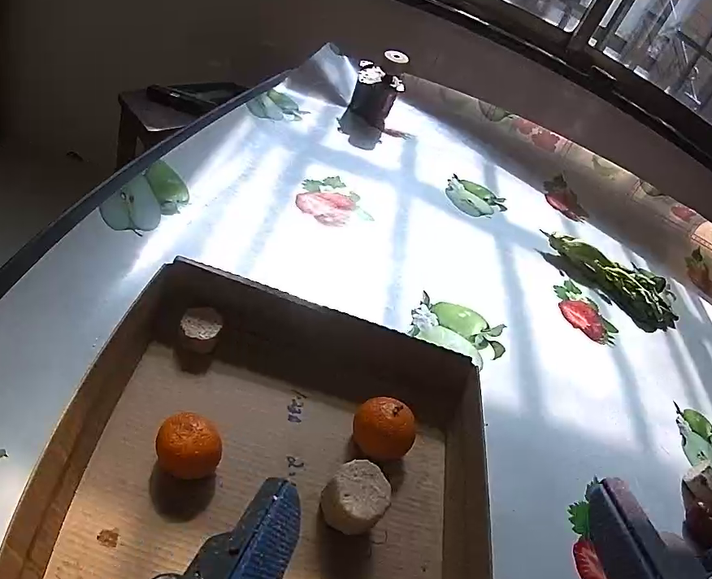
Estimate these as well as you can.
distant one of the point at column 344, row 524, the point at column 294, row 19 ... point at column 294, row 19
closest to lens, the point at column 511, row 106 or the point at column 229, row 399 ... point at column 229, row 399
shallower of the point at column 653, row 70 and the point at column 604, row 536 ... point at column 604, row 536
